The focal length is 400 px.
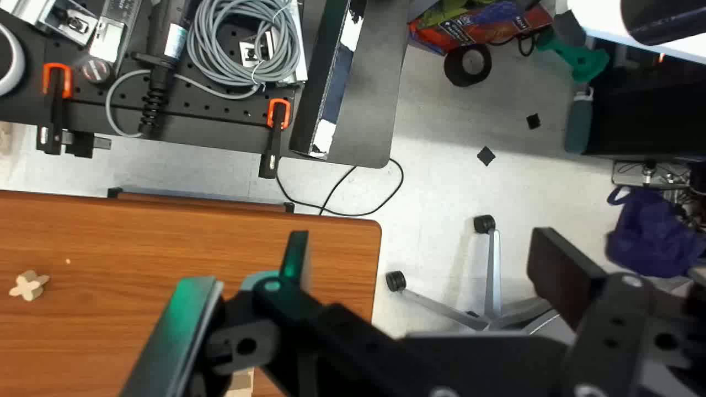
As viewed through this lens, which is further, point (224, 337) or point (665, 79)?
point (665, 79)

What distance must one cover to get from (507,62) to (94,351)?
147.1 cm

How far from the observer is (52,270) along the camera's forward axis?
50.1 centimetres

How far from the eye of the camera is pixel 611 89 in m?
1.464

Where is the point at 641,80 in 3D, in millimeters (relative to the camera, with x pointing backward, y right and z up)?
(-1353, 963, 400)

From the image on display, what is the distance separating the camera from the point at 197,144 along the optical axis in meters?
0.532

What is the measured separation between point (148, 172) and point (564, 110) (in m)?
1.476

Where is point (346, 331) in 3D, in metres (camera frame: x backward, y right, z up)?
(-0.089, -0.002, -0.029)

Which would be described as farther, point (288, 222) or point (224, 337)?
point (288, 222)

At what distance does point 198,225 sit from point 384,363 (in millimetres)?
504

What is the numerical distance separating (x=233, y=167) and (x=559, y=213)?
1238 millimetres

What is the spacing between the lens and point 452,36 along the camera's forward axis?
1252 mm

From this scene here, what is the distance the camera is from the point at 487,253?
152.0cm

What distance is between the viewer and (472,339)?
9.6cm

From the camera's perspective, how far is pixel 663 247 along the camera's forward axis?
5.157ft

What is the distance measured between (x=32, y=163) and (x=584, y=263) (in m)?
1.397

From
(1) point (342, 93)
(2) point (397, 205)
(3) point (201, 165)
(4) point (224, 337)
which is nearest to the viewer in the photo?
(4) point (224, 337)

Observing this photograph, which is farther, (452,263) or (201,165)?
(452,263)

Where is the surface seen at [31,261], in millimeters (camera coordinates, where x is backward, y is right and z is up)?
(-494, -391, -75)

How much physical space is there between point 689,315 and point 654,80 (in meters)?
1.548

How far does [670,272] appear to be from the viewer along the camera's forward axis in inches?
63.04

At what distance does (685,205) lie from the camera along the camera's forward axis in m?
1.618

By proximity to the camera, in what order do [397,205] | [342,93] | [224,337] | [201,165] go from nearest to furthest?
[224,337] < [342,93] < [201,165] < [397,205]
